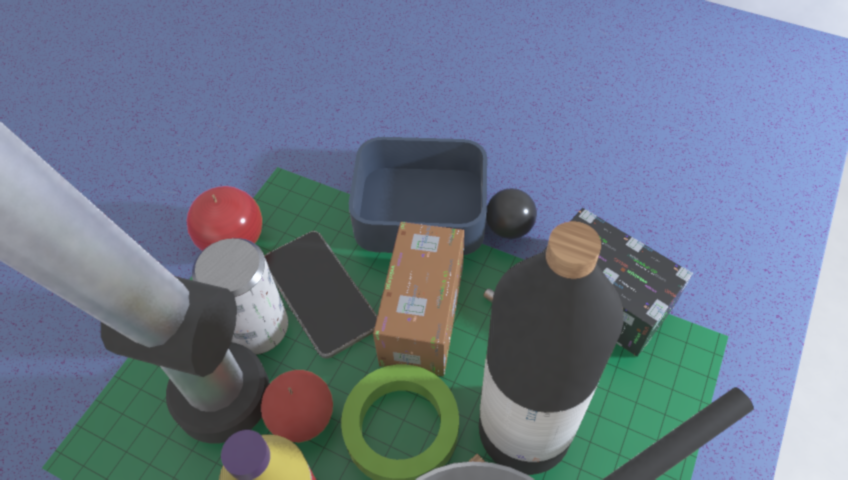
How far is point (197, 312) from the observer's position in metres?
0.518

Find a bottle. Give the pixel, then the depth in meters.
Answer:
(547, 350), 0.440 meters

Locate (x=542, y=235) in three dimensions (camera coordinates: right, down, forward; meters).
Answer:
(0.134, -0.005, 0.788)

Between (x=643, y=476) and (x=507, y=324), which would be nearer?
(x=507, y=324)

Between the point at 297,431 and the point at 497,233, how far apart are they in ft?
0.985

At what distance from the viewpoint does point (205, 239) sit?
0.730 metres

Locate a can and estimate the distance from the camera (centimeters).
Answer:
(249,289), 61.8 centimeters

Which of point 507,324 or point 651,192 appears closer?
point 507,324

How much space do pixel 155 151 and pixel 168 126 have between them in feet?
0.144

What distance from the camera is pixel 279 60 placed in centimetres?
96.9

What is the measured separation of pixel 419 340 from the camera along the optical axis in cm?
63.6

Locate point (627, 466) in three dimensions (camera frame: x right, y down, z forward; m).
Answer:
(0.157, 0.175, 0.536)

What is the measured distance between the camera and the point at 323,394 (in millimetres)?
633

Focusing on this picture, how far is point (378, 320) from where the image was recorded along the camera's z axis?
2.126 feet

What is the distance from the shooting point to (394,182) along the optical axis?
2.732 feet

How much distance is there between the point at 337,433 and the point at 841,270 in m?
1.329

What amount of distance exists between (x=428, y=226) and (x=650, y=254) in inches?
8.78

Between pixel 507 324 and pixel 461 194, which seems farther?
pixel 461 194

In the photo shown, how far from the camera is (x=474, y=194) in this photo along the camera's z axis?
81.9 cm
